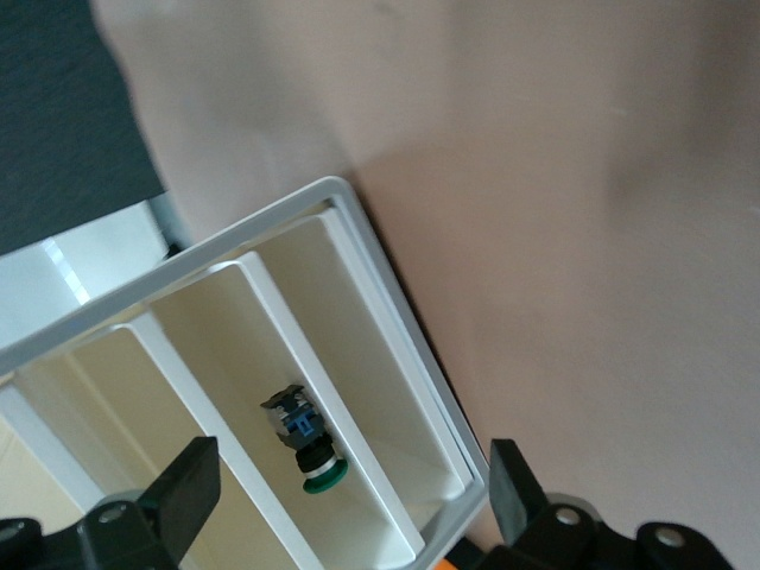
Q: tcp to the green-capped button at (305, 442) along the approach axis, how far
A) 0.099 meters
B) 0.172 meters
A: B) 0.172 meters
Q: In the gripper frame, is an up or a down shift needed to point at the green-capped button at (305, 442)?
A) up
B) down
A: B) down
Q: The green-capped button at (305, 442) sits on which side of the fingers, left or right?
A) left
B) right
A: A) left
